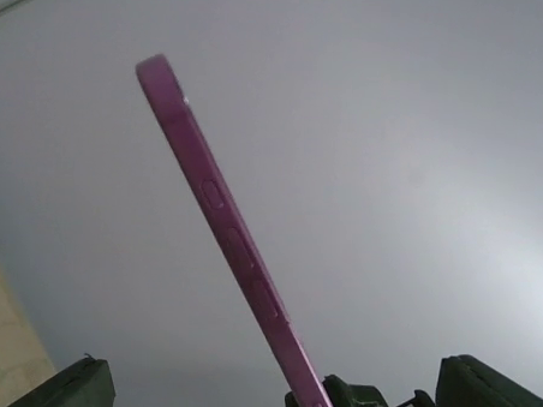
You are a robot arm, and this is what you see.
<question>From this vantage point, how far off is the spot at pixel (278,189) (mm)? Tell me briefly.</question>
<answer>The z-distance from the camera to the spot at pixel (278,189) is 740 millimeters.</answer>
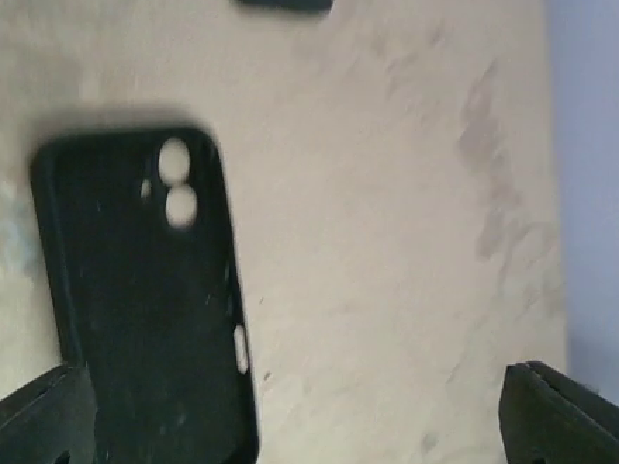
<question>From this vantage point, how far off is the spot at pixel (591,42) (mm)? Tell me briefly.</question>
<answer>The z-distance from the camera to the spot at pixel (591,42) is 621 millimeters.</answer>
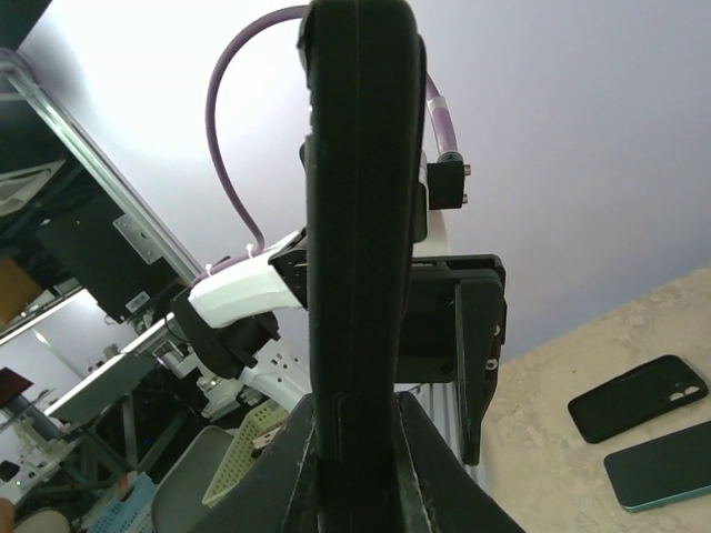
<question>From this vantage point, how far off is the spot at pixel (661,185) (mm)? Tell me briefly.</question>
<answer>The z-distance from the camera to the spot at pixel (661,185) is 666 millimeters.</answer>
